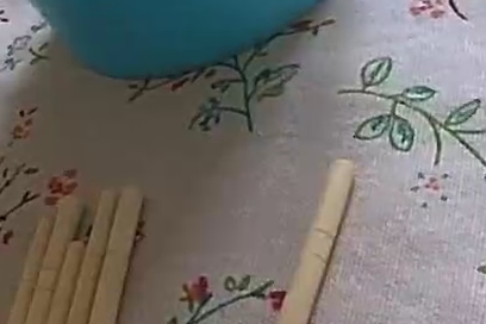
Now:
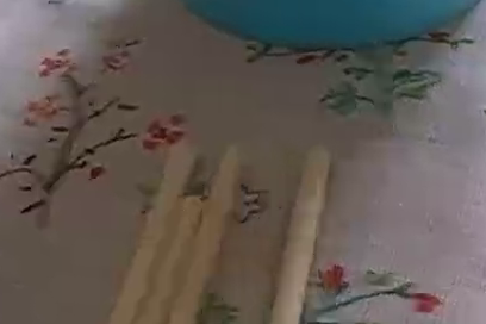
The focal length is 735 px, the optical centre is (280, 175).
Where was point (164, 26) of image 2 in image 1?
[59, 87]
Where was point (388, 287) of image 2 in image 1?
[247, 290]
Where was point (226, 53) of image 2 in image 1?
[110, 97]
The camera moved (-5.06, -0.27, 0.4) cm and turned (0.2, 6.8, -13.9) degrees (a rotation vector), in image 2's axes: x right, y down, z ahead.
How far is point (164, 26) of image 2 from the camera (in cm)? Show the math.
Match in image 1: (59, 87)
Lens distortion: too large to triangulate
Estimated depth ≈ 20.2 cm
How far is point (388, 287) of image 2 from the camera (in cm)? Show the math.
Match in image 1: (247, 290)
Lens distortion: small
With the camera's turn undone = (247, 290) rotated by (-0.2, -6.8, 13.9) degrees = (132, 272)
Shift in x = 132 − 388 = -256 px
Pixels from centre = 132 − 280 = -148 px
Depth = (focal length × move right − pixels from centre × move ahead) / shift = (735 × (-5.06) − (-148) × 0.4) / (-256) = (-3719.1 − (-59.2)) / (-256) = -3659.9 / (-256) = 14.3 cm
